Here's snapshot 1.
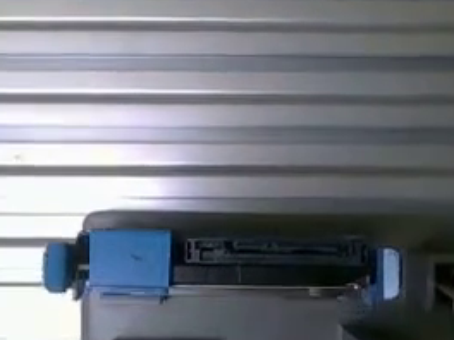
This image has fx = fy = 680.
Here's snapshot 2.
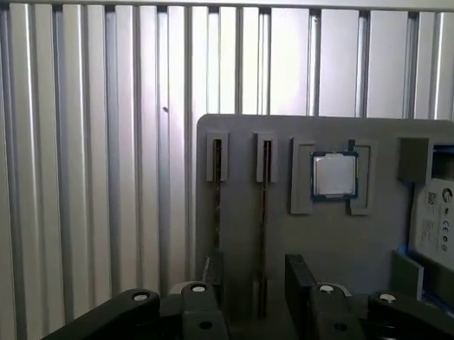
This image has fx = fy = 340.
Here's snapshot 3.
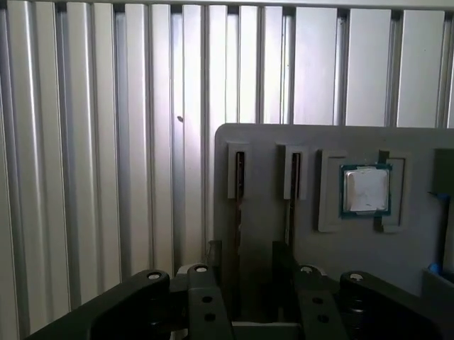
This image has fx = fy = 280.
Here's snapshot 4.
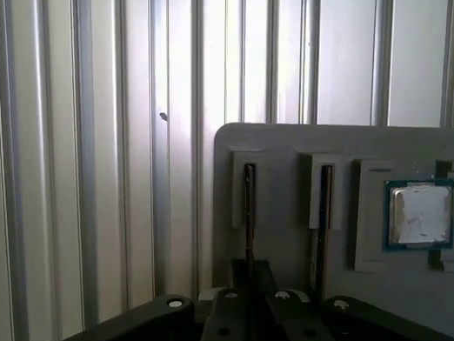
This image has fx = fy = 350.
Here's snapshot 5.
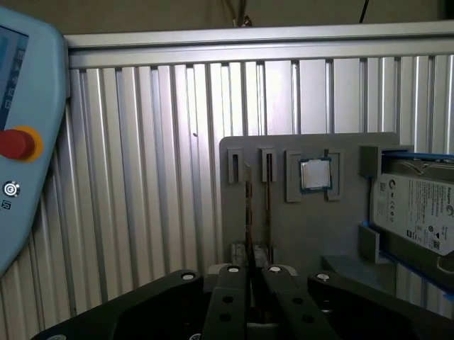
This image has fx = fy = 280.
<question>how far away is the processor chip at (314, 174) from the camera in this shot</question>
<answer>It's 309 mm away.</answer>
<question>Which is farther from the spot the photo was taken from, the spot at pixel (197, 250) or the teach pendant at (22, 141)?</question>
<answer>The spot at pixel (197, 250) is the more distant one.</answer>
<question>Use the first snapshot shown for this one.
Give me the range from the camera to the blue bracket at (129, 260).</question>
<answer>Maybe 218 mm.</answer>
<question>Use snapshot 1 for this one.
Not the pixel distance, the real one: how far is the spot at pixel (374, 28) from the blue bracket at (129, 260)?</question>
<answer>Best guess: 229 mm.</answer>
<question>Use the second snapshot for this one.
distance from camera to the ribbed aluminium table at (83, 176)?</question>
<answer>The camera is 274 mm from the ribbed aluminium table at (83, 176).</answer>
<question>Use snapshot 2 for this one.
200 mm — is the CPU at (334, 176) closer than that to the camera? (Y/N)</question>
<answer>N</answer>
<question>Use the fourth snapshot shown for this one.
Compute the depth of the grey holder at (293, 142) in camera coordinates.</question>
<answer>Roughly 177 mm.</answer>
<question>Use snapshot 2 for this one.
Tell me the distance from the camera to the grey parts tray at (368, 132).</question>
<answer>Around 267 mm.</answer>
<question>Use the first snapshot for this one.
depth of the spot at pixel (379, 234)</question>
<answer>Somewhere near 373 mm.</answer>
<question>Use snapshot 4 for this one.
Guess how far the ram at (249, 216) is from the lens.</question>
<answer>Roughly 170 mm.</answer>
